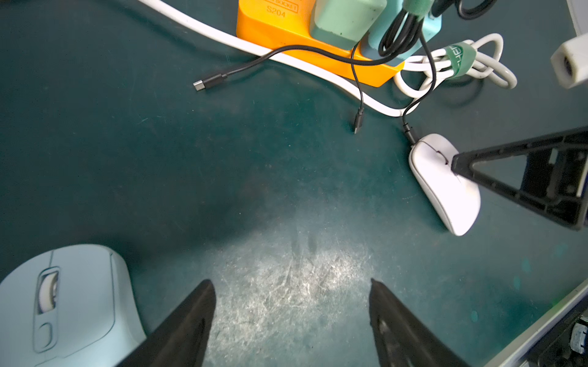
Q1. Right or left: which way to slide the gripper toward the orange power strip seen at <273, 29>?
A1. left

Q2. Right or left: which way to slide the gripper toward the pale blue mouse seen at <63, 301>?
A2. left

Q3. Tool tip moves 8 cm along its heading. Still short of the orange power strip seen at <273, 29> afterwards?
A3. yes

Q4. How far does the hand need to go straight ahead to be even with the pale blue mouse seen at <63, 301> in cm?
A4. 1.0 cm

